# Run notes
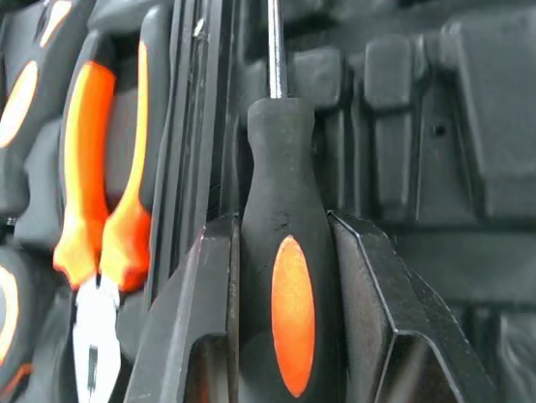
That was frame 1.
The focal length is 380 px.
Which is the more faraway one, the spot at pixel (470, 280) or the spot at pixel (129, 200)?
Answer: the spot at pixel (129, 200)
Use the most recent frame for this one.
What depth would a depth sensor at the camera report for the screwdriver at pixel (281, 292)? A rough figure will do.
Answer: 8 centimetres
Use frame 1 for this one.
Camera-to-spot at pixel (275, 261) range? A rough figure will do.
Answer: 8 centimetres
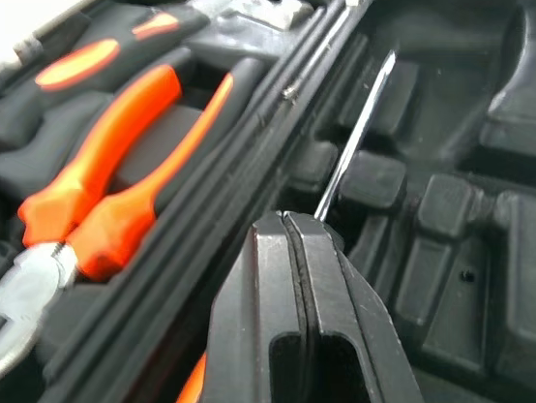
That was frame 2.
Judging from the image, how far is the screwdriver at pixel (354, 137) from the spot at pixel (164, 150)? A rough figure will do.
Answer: 7 centimetres
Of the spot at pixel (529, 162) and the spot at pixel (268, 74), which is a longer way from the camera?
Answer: the spot at pixel (268, 74)
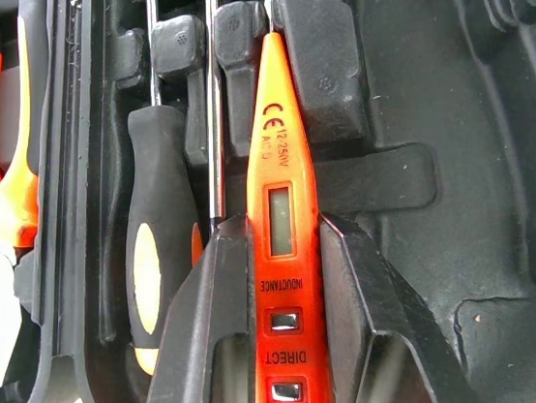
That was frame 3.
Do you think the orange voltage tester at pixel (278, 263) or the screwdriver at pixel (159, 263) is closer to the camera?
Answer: the orange voltage tester
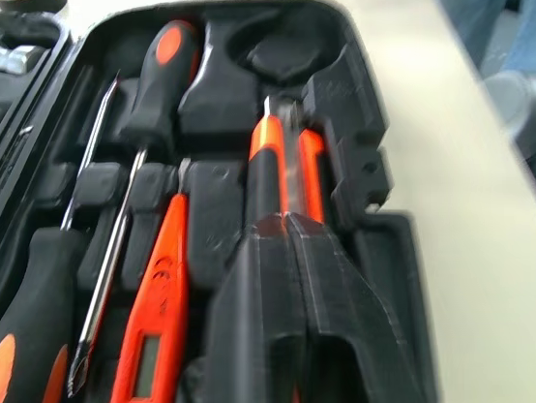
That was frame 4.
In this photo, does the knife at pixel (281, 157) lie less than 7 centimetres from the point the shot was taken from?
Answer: no
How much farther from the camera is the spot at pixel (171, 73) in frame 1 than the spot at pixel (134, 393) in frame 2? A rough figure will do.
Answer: 5 centimetres
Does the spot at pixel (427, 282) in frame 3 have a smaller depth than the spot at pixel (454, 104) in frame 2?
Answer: yes
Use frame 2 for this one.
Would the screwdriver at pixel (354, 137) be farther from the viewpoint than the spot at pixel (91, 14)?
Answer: no
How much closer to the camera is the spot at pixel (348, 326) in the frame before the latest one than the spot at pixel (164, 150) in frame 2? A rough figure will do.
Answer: 7 centimetres
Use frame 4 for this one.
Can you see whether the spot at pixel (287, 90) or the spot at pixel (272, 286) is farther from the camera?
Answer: the spot at pixel (287, 90)
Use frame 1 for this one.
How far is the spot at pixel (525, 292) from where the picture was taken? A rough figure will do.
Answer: 8 centimetres
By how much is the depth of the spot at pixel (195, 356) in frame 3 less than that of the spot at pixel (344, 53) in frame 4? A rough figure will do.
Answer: 12 centimetres
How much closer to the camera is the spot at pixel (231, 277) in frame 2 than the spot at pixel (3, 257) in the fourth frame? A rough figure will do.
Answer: 6 centimetres
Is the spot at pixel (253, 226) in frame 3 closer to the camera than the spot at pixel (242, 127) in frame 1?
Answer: yes
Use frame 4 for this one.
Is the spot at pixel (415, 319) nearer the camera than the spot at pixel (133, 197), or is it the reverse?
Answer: the spot at pixel (415, 319)
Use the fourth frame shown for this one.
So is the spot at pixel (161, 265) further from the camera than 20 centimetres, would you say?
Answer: no
